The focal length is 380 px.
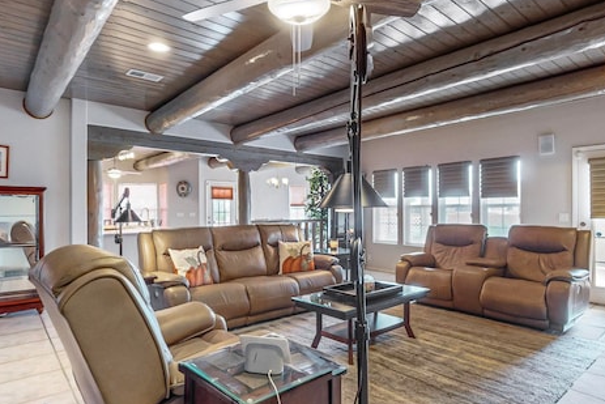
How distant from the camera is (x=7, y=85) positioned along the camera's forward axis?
14.1 ft

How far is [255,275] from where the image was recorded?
14.3 ft

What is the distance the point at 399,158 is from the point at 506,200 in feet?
6.47

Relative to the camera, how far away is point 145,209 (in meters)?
10.7

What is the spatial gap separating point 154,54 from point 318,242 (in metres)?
5.34

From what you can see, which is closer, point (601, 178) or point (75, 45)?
point (75, 45)

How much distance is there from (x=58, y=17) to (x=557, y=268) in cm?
501

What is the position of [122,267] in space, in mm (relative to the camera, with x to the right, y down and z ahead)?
(-654, 237, 1360)

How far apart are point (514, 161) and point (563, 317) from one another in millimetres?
2732

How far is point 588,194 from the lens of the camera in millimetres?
5086

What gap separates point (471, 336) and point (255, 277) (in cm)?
223

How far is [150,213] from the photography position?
35.7ft

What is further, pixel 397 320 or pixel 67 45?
pixel 397 320

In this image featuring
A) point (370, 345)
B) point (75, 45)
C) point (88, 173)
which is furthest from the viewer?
point (88, 173)

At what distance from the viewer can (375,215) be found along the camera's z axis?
7612 millimetres

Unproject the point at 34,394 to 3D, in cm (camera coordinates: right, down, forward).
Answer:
(-179, 128, 247)

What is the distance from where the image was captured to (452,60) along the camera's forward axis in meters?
3.64

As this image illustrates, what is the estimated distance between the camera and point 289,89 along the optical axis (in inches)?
185

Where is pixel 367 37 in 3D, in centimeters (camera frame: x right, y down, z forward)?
(21, -53, 125)

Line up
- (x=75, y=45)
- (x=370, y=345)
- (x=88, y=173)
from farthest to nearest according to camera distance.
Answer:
1. (x=88, y=173)
2. (x=370, y=345)
3. (x=75, y=45)

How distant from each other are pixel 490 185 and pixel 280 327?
403cm

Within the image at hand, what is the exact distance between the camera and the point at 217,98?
157 inches

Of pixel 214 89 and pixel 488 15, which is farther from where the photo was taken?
pixel 214 89
